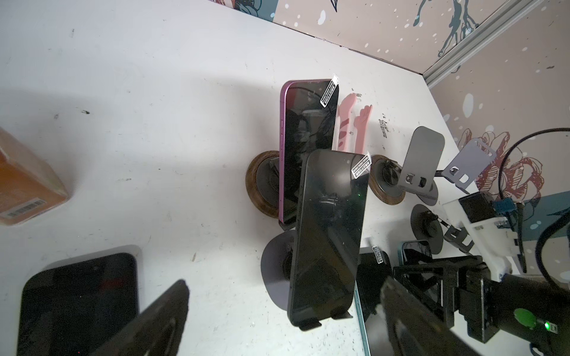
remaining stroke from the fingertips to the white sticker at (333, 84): 0.153 m
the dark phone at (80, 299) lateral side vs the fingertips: left
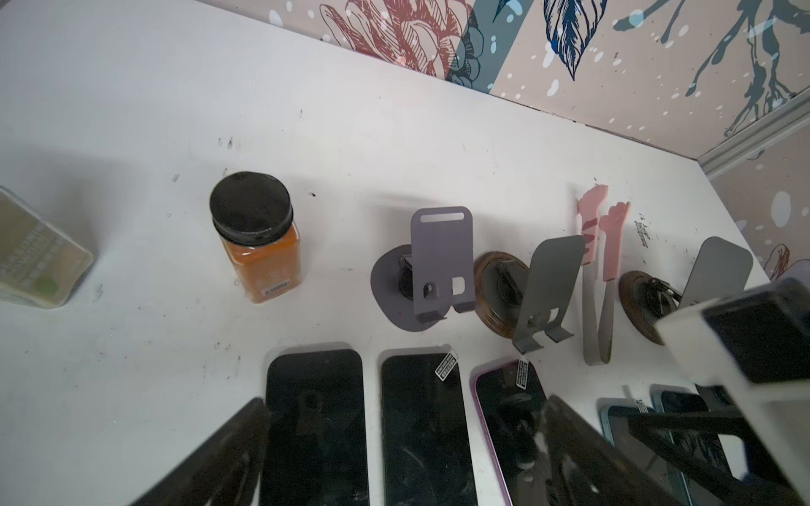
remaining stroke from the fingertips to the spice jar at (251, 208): 0.093 m
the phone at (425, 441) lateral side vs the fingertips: right
